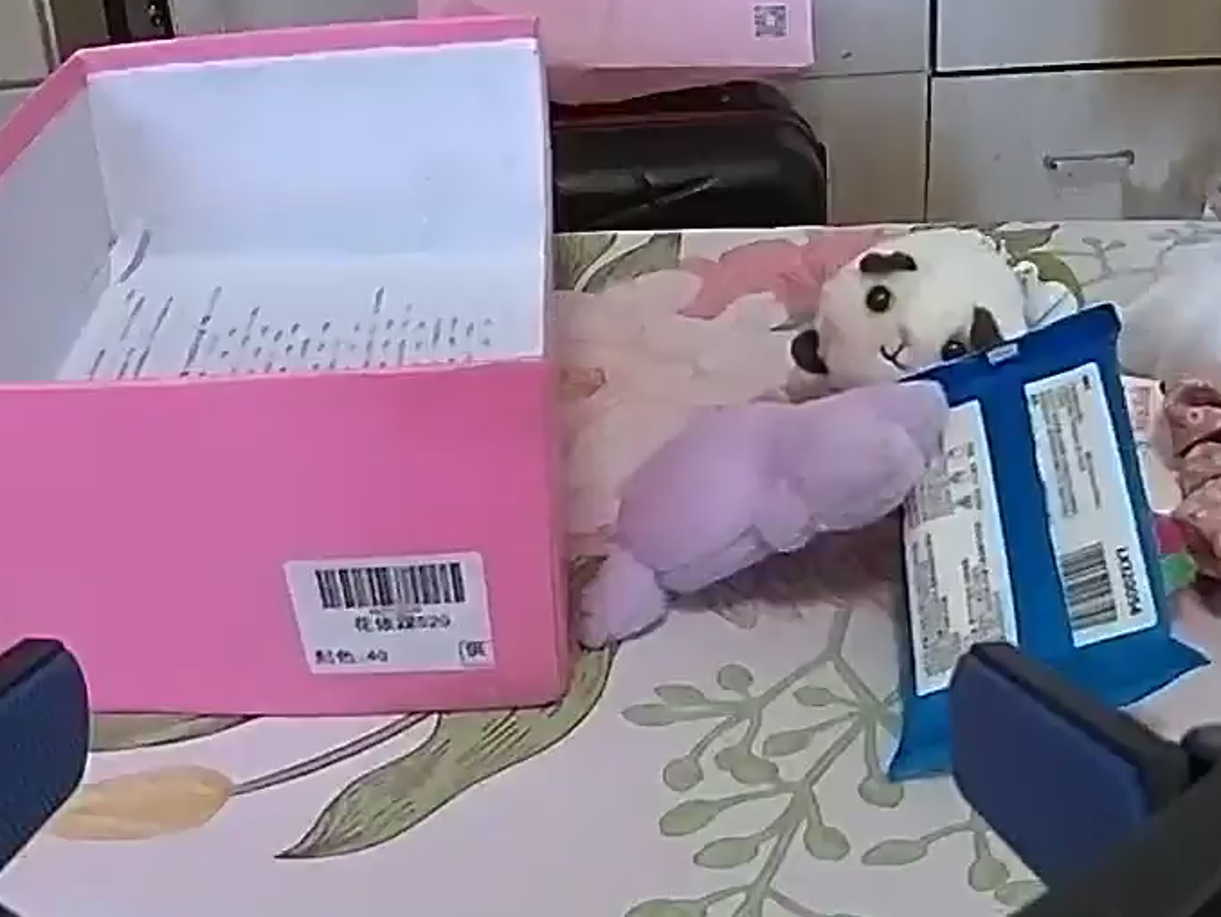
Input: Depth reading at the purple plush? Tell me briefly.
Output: 0.363 metres, roughly.
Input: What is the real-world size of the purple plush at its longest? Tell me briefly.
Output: Roughly 0.105 metres at its longest.
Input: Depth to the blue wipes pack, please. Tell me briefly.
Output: 0.332 metres, roughly.
